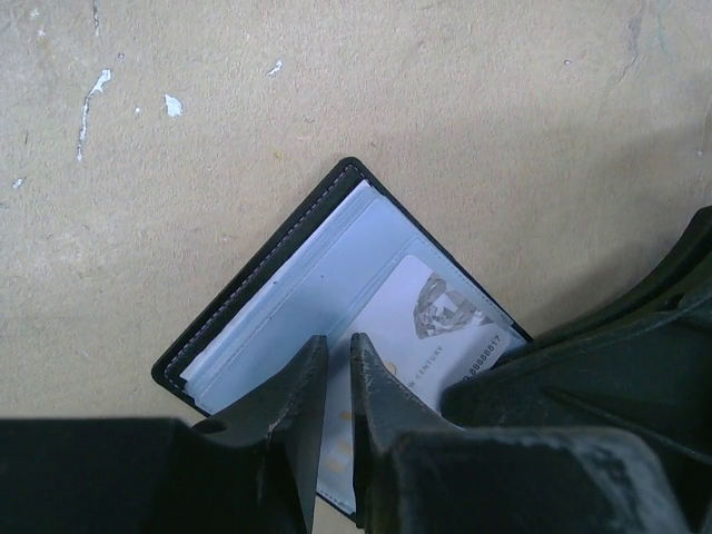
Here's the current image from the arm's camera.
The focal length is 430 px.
Operator: Is the pale VIP card at (434,338) left or right of the robot hand?
Robot: right
Operator: Determine the axial distance between the fingertips and the pale VIP card at (434,338). Measure in mm. Leave out the unit.
Robot: 9
